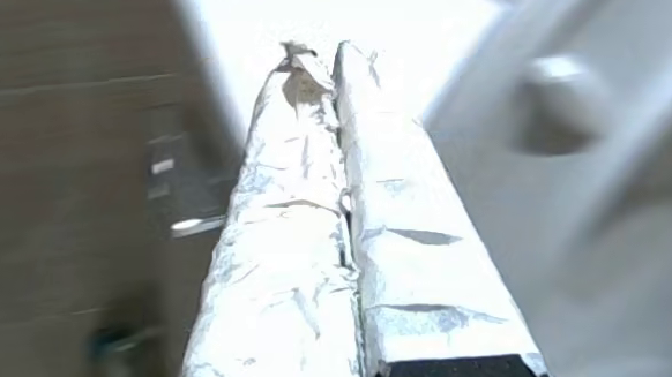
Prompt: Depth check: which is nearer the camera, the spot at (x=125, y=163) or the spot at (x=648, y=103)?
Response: the spot at (x=648, y=103)

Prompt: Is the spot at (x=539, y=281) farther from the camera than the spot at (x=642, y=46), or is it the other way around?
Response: the spot at (x=539, y=281)

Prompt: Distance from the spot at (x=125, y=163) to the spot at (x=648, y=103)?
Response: 46.7 centimetres

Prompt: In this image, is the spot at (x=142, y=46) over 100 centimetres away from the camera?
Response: no

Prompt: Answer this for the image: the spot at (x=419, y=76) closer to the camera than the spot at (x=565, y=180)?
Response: no

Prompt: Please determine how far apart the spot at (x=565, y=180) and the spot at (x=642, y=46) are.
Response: 6.1 centimetres

